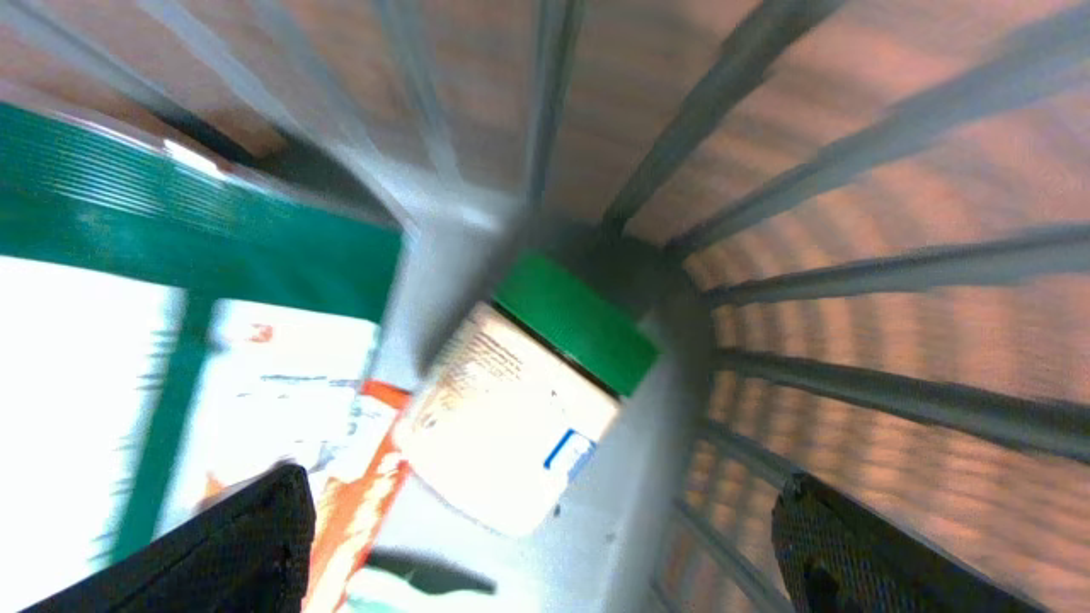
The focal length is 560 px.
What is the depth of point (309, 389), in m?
0.221
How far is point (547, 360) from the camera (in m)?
0.189
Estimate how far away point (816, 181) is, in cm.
13.4
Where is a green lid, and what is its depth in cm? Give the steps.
Location: (581, 324)
Edges: (510, 273), (645, 372)
Size in the image = √((645 - 510)² + (372 - 273)²) = 167 px
Actual size ≈ 6.1 cm
Distance = focal length × actual size / size in the image = 560 × 6.1 / 167 = 20.5 cm
